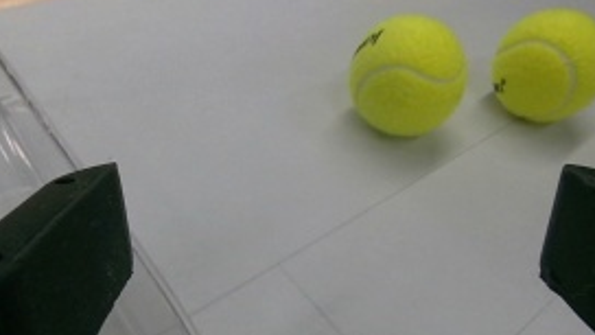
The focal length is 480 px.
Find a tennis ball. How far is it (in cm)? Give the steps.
Pixel: (407, 60)
Opposite edges: (407, 16), (407, 134)
Size in pixels = 134 − 16 = 118 px
Physical size ≈ 6.2 cm
Distance from the camera = focal length × physical size / size in pixels = 480 × 6.2 / 118 = 25.2 cm
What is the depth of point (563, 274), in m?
0.089
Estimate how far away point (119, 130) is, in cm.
26.8
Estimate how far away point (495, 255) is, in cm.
23.5
